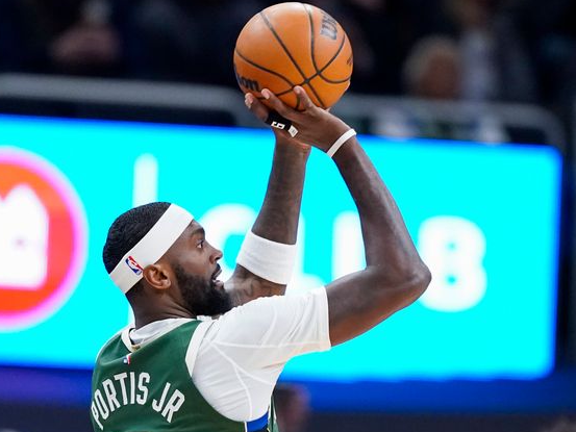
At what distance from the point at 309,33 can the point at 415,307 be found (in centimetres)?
943

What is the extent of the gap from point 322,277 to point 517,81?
3.53m

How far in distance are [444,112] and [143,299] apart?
10.3 m

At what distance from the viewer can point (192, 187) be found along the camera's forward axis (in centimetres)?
1733

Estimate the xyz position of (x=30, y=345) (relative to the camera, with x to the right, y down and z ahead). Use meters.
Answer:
(-1.63, 0.82, 17.12)

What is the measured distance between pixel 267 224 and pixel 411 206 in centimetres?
874

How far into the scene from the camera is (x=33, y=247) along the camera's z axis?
1701 cm

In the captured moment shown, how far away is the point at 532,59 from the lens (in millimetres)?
21688

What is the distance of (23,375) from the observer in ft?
55.3

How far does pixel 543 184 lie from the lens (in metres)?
18.1

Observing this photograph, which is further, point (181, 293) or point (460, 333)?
point (460, 333)

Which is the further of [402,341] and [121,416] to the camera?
[402,341]

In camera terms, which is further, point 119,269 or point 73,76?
point 73,76

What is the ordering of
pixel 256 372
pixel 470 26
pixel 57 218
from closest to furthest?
pixel 256 372 → pixel 57 218 → pixel 470 26

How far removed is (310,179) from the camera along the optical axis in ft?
57.5

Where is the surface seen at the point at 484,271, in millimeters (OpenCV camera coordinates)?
(1309, 367, 17985)

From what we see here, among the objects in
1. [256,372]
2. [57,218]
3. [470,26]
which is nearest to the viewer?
[256,372]

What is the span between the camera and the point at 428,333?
1789 cm

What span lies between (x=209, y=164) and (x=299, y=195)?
820cm

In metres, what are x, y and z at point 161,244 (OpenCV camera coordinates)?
(-0.38, 0.09, 8.20)

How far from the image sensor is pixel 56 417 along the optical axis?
15859mm

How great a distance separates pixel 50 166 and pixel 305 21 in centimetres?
871

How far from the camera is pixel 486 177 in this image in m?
18.0
